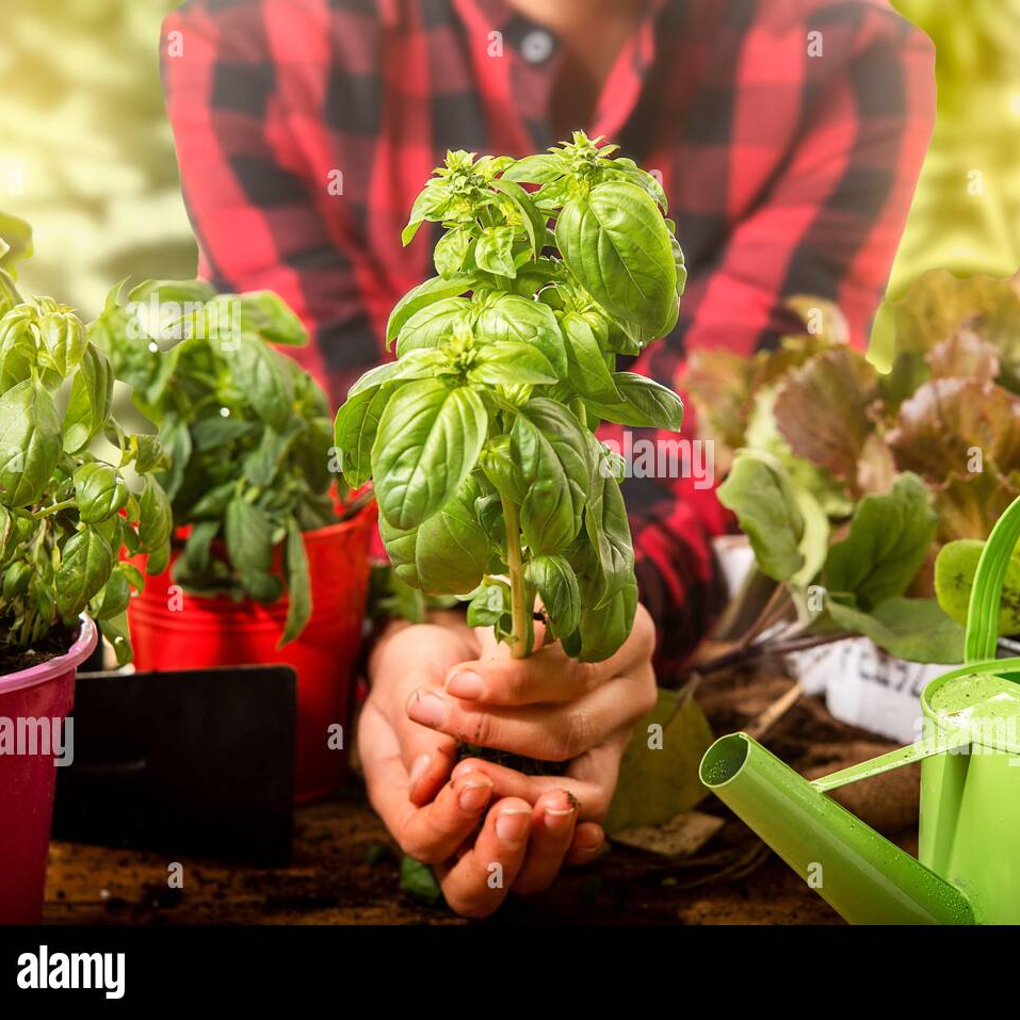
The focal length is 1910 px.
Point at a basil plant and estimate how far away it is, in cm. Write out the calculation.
Position in the image: (522, 391)
Opposite edges: (498, 632), (551, 150)
Apparent size = √((551 − 498)² + (632 − 150)²) = 485 px
True size ≈ 22.0 cm
Depth = focal length × true size ÷ apparent size = 1910 × 22.0 ÷ 485 = 86.6 cm
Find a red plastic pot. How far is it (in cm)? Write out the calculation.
Position in the image: (260, 633)
Opposite edges: (133, 600), (355, 667)
Apparent size = √((355 − 133)² + (667 − 600)²) = 232 px
True size ≈ 13.6 cm
Depth = focal length × true size ÷ apparent size = 1910 × 13.6 ÷ 232 = 112.0 cm
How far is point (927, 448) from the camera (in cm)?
112.0
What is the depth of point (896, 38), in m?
1.513
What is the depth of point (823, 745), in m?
1.157
